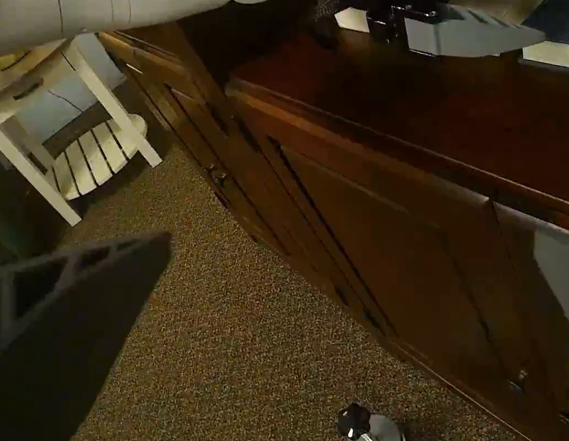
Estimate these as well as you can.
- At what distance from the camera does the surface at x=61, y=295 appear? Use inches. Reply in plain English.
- Approximately 3.3 inches.
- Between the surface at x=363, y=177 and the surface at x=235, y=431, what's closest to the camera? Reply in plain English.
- Pretty sure it's the surface at x=363, y=177.
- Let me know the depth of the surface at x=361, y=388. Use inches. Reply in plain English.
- Looks like 47.0 inches.
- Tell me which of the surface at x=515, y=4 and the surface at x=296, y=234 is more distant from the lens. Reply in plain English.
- Farther: the surface at x=296, y=234
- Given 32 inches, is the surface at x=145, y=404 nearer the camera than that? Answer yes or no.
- no
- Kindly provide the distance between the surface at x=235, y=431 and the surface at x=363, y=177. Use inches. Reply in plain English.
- They're about 36.7 inches apart.
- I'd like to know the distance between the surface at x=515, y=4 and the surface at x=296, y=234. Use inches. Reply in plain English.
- Approximately 24.4 inches.
